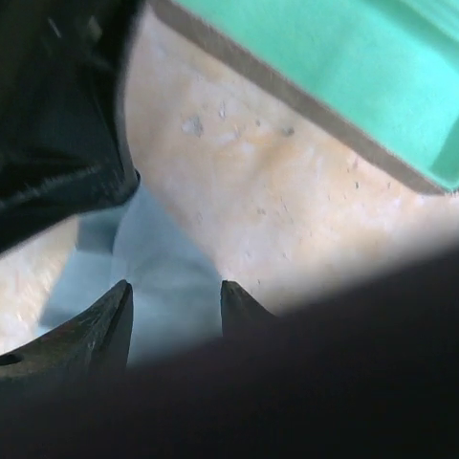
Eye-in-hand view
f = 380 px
To be level with the light-blue cloth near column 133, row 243, the gripper must still advance 1.8 centimetres.
To line the gripper up with the light-blue cloth, it needs to move 1.9 centimetres to the left.
